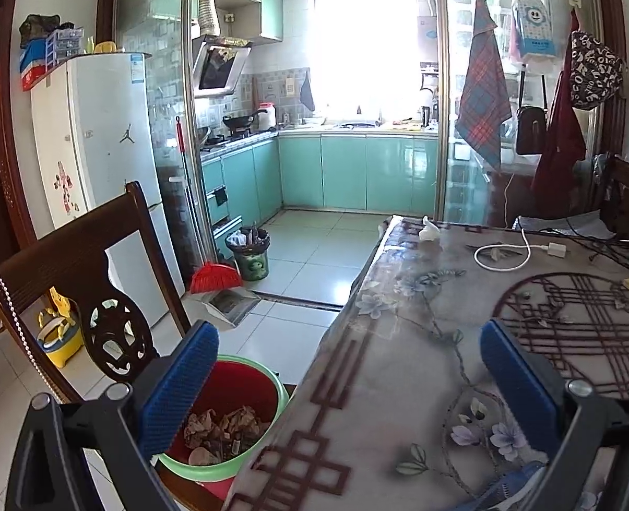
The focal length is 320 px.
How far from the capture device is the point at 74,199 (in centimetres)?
122.6

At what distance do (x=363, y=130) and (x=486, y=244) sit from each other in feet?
7.124

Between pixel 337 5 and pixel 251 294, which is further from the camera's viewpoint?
pixel 337 5

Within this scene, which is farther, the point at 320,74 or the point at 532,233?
the point at 320,74

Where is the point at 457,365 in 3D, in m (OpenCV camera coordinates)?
(0.186, 0.150, 0.382)

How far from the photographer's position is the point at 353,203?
2.892 m

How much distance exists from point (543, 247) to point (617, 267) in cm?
20.6

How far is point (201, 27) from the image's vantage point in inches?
79.53

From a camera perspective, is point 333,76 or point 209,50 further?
point 333,76

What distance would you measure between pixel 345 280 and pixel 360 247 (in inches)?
17.48

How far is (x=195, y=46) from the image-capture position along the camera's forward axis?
77.38 inches

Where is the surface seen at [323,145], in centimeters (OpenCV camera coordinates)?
(6.7, -96.9, 273.8)

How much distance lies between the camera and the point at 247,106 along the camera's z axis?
3165mm

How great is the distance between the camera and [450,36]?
36.38 inches

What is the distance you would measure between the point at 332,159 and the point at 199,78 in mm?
1375

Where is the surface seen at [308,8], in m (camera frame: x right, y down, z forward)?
(-0.137, -2.538, 2.619)

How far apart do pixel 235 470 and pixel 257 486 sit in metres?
0.103

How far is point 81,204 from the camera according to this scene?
3.995ft

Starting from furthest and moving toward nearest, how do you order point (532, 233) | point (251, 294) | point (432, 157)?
point (432, 157), point (251, 294), point (532, 233)

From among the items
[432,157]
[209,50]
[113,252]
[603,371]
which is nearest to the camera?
[603,371]

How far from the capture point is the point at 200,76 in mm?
2195

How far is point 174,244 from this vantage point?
1.853 meters

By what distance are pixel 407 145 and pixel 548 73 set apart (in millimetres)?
1692
